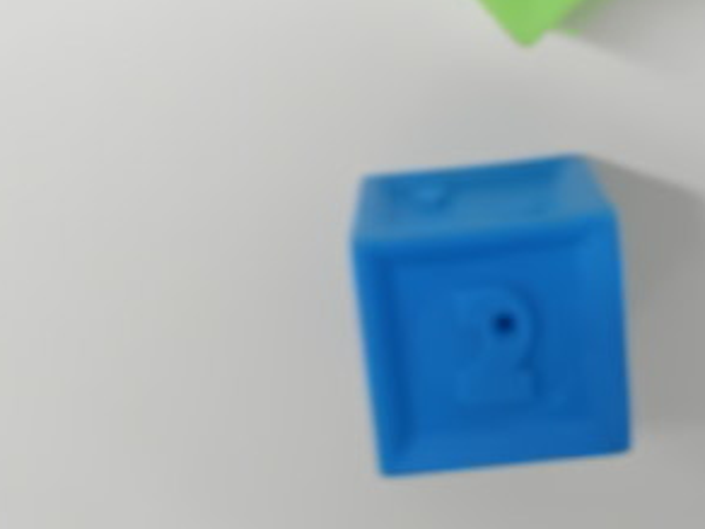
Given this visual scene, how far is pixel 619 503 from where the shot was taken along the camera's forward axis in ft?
1.029

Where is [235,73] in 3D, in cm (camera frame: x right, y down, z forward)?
(-2.7, -4.4, 28.7)

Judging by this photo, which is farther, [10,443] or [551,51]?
[10,443]

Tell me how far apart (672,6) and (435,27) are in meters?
0.055

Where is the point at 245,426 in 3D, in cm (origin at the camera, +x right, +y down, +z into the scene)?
(-2.7, 4.1, 31.3)

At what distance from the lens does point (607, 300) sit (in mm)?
243

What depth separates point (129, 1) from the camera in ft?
0.931

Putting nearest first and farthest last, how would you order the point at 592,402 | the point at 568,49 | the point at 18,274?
the point at 592,402 → the point at 568,49 → the point at 18,274

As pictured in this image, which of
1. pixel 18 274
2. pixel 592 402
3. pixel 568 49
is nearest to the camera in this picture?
pixel 592 402

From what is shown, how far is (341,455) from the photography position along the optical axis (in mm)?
314

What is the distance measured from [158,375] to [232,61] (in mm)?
81

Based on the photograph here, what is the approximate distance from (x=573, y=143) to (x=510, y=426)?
0.243 feet

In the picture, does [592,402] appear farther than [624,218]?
No

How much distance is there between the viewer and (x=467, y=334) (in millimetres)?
249

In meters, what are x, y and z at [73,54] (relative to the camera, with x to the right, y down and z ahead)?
(-0.064, -0.049, 0.288)

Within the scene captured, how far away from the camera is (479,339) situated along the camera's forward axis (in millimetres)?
249

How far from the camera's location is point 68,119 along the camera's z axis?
293mm

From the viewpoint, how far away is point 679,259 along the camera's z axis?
0.963 ft

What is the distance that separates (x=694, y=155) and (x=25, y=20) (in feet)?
0.520

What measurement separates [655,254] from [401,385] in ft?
0.265

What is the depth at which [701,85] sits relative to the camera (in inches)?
11.06

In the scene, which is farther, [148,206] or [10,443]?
[10,443]

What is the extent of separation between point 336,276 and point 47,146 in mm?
75
